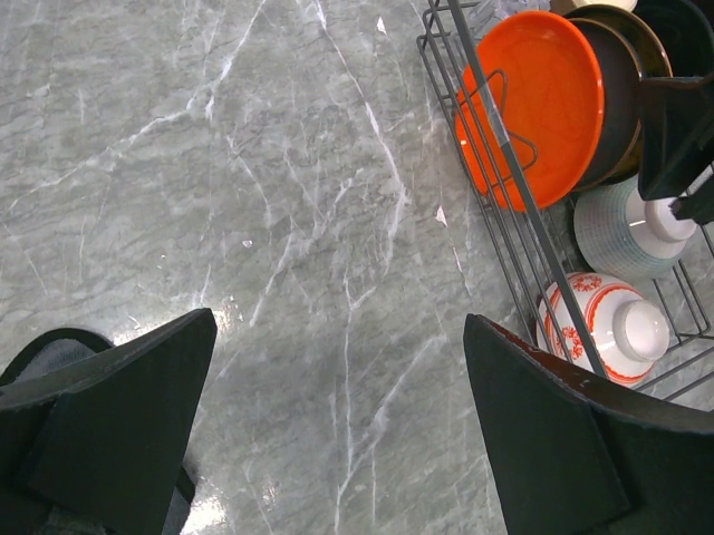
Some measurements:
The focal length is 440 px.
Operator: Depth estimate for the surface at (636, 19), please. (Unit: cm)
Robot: around 31.4 cm
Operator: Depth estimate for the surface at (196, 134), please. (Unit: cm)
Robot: around 35.8 cm
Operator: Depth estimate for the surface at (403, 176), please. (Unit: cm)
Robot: around 40.3 cm
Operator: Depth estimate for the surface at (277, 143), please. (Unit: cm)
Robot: around 37.5 cm
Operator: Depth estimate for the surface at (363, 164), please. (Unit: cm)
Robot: around 39.4 cm
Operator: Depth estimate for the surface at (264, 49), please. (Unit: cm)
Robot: around 38.6 cm
